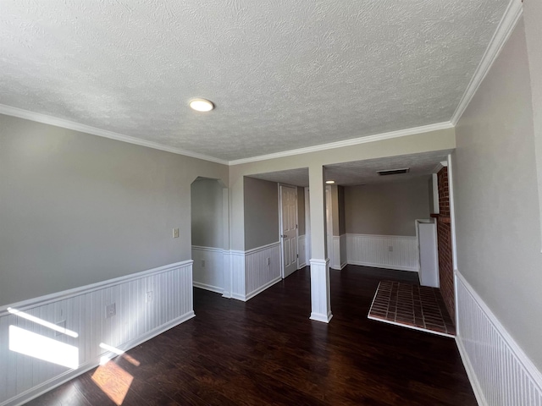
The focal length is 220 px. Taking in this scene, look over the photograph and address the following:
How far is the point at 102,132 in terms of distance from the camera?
7.42ft

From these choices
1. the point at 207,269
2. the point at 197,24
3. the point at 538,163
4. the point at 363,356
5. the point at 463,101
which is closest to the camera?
the point at 538,163

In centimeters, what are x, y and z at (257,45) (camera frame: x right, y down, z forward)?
(-7, -80, 112)

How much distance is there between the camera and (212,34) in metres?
1.04

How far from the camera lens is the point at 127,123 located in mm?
2086

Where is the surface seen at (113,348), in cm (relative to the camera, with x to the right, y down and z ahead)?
(-165, 152, 231)

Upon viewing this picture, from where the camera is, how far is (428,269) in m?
4.08

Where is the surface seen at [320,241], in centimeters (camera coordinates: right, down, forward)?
(67, 52, 296)

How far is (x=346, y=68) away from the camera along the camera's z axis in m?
1.33

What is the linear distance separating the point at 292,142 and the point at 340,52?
1594 millimetres

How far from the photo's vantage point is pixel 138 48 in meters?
1.12

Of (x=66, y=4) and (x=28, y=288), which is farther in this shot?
(x=28, y=288)

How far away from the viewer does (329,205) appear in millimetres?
5363

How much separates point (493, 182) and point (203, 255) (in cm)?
411

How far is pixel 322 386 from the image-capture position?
1.86 m

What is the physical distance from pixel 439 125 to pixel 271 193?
114 inches

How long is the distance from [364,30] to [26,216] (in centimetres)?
274

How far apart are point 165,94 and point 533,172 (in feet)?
6.69

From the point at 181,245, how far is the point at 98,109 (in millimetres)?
1863

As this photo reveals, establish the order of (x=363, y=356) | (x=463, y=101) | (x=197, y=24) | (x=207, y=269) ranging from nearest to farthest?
1. (x=197, y=24)
2. (x=463, y=101)
3. (x=363, y=356)
4. (x=207, y=269)

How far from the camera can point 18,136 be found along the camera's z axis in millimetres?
1792

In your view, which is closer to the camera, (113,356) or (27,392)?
(27,392)
